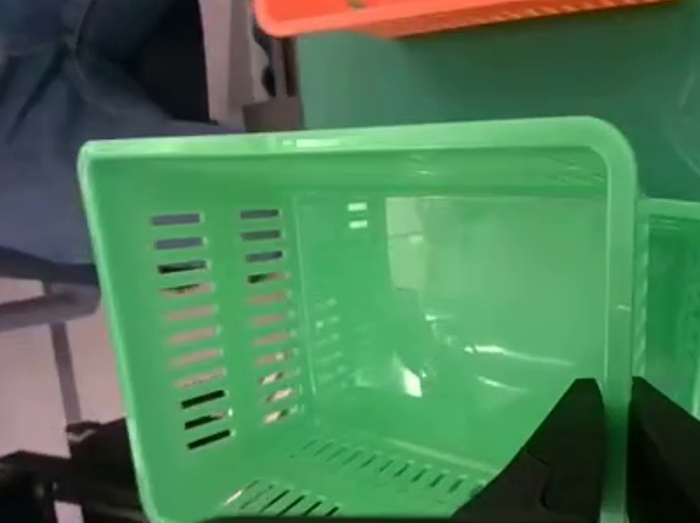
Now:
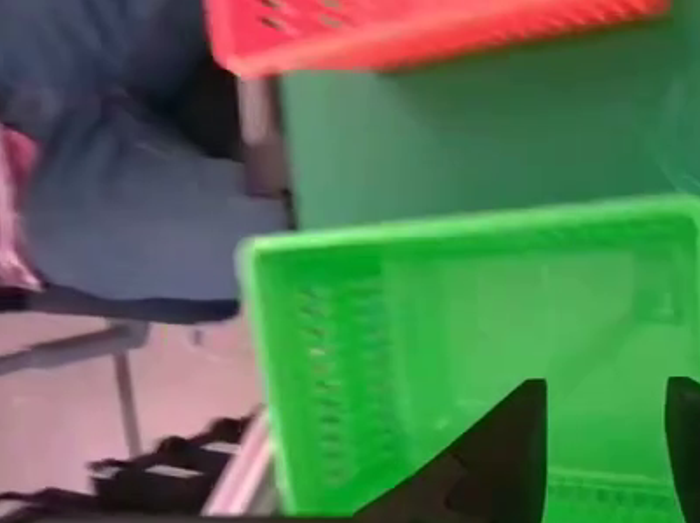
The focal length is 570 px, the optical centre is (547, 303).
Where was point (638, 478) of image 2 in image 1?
hidden
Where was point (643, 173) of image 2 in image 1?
[654, 148]
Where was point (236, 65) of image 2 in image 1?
[274, 27]
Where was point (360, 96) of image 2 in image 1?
[375, 62]
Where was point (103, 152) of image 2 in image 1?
[57, 107]
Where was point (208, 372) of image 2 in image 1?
hidden
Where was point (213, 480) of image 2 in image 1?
hidden
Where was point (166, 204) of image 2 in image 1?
hidden
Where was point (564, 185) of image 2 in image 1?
hidden
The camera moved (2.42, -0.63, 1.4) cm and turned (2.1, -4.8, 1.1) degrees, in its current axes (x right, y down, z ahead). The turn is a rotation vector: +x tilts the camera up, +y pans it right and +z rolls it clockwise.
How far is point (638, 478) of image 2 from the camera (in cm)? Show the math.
Match in image 1: hidden, so can't triangulate
Depth by eye ≈ 22.4 cm
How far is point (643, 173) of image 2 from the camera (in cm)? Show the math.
Match in image 1: (654, 148)
Lens distortion: small
Corrected for the turn = (654, 148) rotated by (-2.1, 4.8, -1.1) degrees = (700, 165)
Shift in x = 700 - 643 = 57 px
Pixels from centre = 700 - 547 = 153 px
Depth = (focal length · move right - pixels from centre · move ahead) / shift = (570 · 2.42 - 153 · 1.4) / 57 = (1379.4 - 214.2) / 57 = 1165.2 / 57 = 20.4 cm
